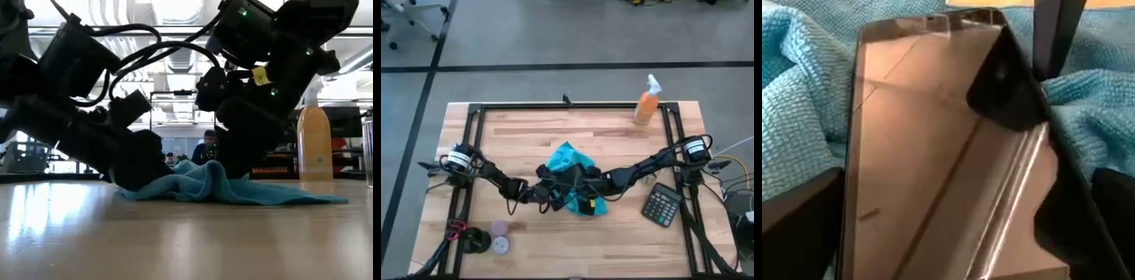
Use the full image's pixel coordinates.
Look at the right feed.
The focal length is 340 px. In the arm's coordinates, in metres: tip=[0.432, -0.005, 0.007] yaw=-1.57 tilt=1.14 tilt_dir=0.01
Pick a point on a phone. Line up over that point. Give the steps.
Phone: pixel (939, 151)
Spot straight below the gripper: (973, 182)
Gap right in the picture: about -0.011 m
Gap up in the picture: about 0.006 m
Picture right, in the arm's axes = (cos(yaw), sin(yaw)) = (cos(-1.57), sin(-1.57)) = (0.001, -1.000)
Picture up, in the arm's axes = (-sin(yaw), cos(yaw)) = (1.000, 0.001)
Move = gap right * picture right + gap up * picture up = -0.011 * (0.001, -1.000) + 0.006 * (1.000, 0.001) = (0.006, 0.011) m
Goal = tip + move = (0.432, -0.005) + (0.006, 0.011) = (0.438, 0.006) m
Length of the move = sqrt(0.006^2 + 0.011^2) = 0.013 m
Lined up to begin with (within 0.02 m)? 0.013 < 0.02, so yes
